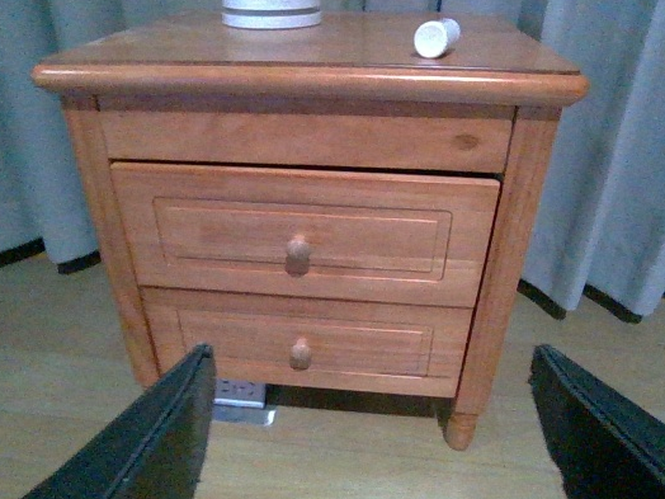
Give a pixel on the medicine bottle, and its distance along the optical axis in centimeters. [437, 38], 44 cm
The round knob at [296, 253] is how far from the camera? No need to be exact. The round knob at [296, 253] sits about 52 cm away.
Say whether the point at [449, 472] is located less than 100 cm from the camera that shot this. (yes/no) yes
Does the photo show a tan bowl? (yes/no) no
